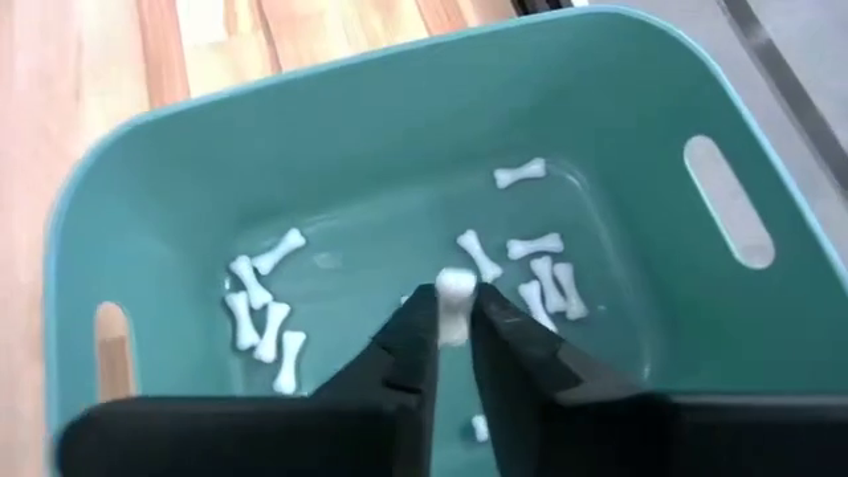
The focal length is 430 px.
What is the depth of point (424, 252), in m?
0.193
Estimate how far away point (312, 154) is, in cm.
16.4
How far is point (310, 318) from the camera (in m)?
0.185
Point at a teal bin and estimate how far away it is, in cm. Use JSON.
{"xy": [349, 150], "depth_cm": 16.8}
